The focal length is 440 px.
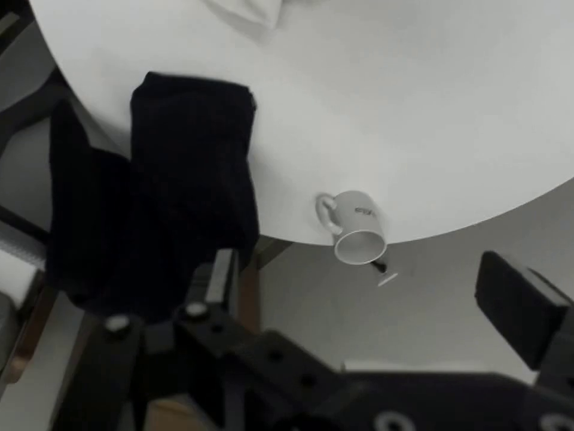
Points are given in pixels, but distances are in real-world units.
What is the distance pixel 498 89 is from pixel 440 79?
0.08 metres

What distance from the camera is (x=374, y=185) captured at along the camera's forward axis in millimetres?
702

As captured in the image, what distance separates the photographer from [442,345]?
3.284 feet

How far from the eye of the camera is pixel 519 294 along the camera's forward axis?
13.8 cm

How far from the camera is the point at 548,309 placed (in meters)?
0.13

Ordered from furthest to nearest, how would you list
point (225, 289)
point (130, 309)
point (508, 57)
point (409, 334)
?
point (409, 334)
point (508, 57)
point (130, 309)
point (225, 289)

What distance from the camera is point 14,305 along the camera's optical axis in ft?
3.64

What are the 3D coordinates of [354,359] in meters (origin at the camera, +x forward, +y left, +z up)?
(1.179, -0.181, -0.385)

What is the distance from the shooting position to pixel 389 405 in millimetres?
76

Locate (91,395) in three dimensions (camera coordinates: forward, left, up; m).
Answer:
(0.082, 0.037, -0.034)

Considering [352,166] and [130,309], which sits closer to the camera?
[130,309]

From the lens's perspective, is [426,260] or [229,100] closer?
[229,100]

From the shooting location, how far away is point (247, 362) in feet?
0.29

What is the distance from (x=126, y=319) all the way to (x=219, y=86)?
522mm

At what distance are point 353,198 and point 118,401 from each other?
651 mm

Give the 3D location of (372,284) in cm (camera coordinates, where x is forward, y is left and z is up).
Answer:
(124.1, -23.9, -19.3)

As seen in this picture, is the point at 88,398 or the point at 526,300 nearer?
the point at 88,398

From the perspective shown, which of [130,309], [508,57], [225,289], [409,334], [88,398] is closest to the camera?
[88,398]

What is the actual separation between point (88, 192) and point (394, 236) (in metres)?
0.53

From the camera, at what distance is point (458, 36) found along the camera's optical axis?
52.6 centimetres

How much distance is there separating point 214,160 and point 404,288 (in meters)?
0.80

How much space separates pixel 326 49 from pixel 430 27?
12.3 centimetres

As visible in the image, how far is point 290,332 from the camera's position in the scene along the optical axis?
1.42 metres
